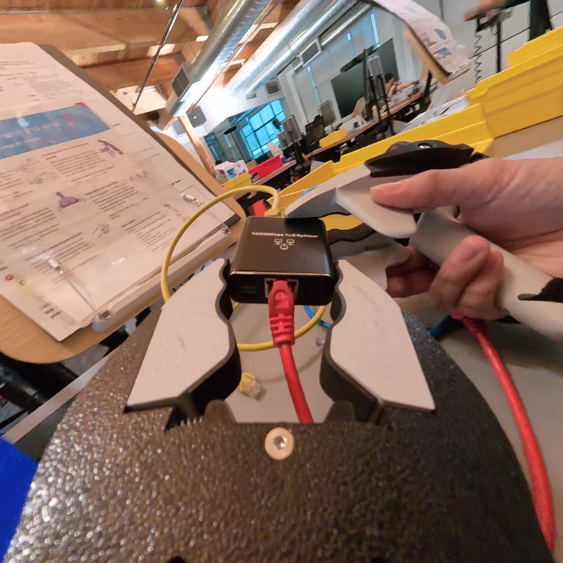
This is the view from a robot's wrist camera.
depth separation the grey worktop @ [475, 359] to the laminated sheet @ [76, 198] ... 14.3 centimetres
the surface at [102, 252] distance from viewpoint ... 28.9 centimetres
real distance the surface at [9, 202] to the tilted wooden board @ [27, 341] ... 16.4 centimetres
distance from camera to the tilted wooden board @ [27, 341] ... 23.3 centimetres
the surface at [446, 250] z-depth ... 14.6 centimetres
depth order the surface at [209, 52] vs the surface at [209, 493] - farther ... The surface at [209, 52]
